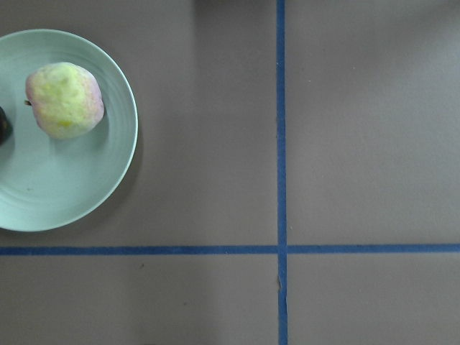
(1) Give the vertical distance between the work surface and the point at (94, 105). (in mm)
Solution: 50
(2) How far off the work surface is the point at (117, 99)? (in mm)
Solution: 18
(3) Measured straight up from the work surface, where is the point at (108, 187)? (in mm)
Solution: 26
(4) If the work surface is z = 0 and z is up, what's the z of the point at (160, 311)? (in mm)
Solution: 0
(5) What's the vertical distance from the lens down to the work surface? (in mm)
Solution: 388
